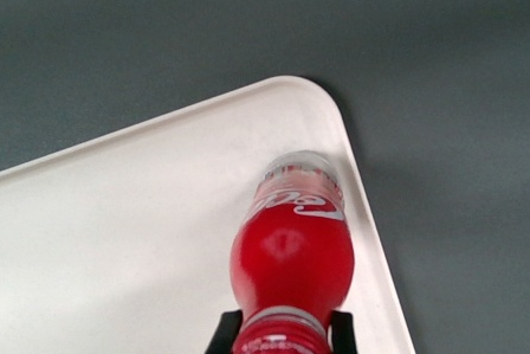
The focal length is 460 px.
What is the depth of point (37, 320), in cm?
30.5
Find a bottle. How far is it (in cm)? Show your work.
Position in the image: (290, 252)
Edge pixels: (235, 296), (345, 298)
Apparent span = √((345 - 235)² + (298 - 296)²) = 110 px
Actual span ≈ 4.0 cm
Depth = focal length · actual span / apparent span = 460 · 4.0 / 110 = 16.7 cm
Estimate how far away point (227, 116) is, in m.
0.28
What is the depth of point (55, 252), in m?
0.30
